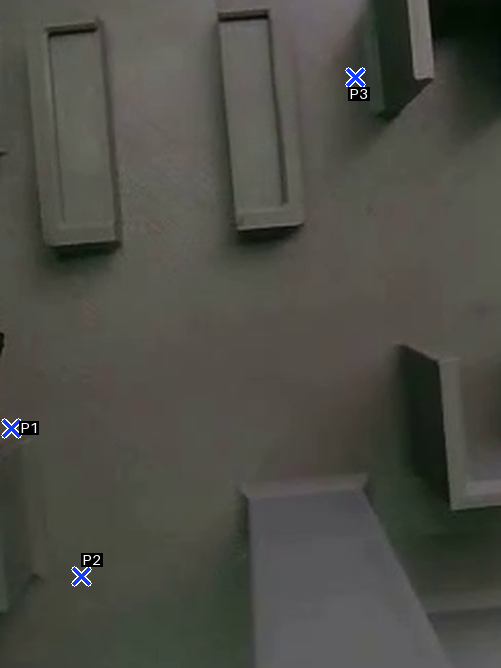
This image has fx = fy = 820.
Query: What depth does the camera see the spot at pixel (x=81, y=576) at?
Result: 0.220 m
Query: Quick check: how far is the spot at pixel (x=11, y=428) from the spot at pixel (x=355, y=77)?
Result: 0.129 m
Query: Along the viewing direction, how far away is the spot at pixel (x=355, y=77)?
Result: 0.208 m
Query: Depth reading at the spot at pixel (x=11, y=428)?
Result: 0.216 m
